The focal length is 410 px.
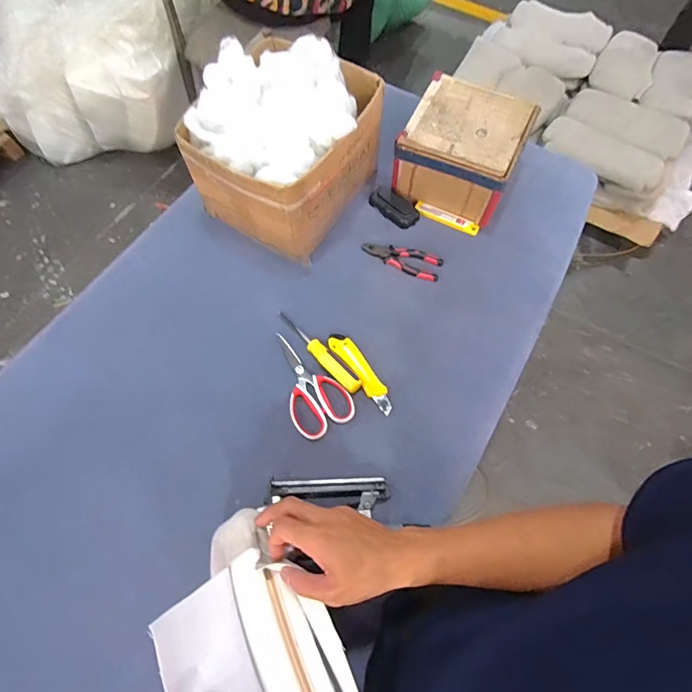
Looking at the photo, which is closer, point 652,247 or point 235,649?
point 235,649

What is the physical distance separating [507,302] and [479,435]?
25.7 centimetres

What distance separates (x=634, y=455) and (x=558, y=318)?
1.734 ft

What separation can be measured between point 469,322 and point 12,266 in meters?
1.839

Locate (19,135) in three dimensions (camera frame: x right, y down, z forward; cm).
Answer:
(-143.2, -92.2, 179.5)

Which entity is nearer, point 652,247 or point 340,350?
point 340,350

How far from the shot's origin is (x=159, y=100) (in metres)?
1.538

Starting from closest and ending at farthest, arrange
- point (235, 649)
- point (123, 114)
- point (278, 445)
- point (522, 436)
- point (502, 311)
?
point (235, 649) < point (278, 445) < point (502, 311) < point (522, 436) < point (123, 114)

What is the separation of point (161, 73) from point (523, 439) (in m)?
1.854

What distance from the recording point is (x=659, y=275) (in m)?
1.676

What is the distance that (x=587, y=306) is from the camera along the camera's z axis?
156.6 cm

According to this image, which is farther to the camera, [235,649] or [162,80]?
[162,80]

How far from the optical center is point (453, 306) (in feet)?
2.480

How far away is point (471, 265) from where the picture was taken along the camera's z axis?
79.6 cm

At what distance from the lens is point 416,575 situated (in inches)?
14.72

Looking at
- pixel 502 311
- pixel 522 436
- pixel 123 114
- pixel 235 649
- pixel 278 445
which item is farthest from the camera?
pixel 123 114

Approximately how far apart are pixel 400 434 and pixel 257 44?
2.444 ft

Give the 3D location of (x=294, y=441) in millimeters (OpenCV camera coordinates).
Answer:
(-83, 154, 658)

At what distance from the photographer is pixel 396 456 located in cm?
65.3

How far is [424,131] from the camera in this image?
0.760 metres

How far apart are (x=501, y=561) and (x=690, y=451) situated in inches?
56.72

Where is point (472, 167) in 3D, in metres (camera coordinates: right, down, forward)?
(0.225, -0.317, 0.728)

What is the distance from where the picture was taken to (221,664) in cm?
41.4
